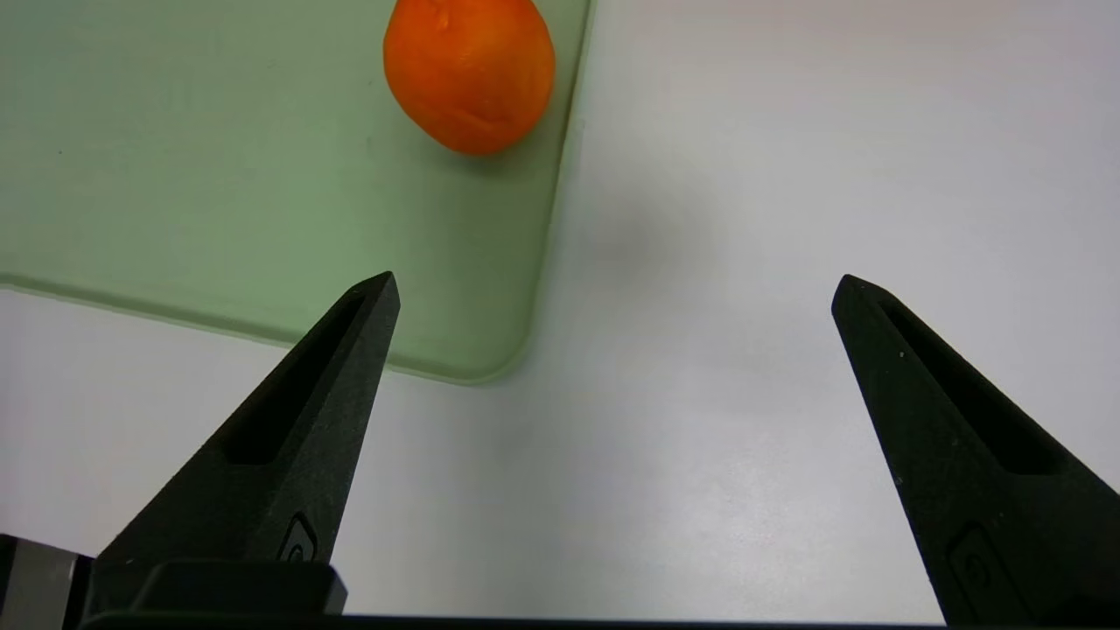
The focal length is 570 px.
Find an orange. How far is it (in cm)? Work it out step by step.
Location: (470, 73)
Opposite edges: (386, 77), (554, 77)
Apparent span = 554 - 386 = 168 px
Actual span ≈ 7.2 cm
Depth = focal length · actual span / apparent span = 570 · 7.2 / 168 = 24.4 cm
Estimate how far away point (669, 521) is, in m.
0.28
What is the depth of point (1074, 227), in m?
0.26
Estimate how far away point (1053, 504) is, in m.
0.07
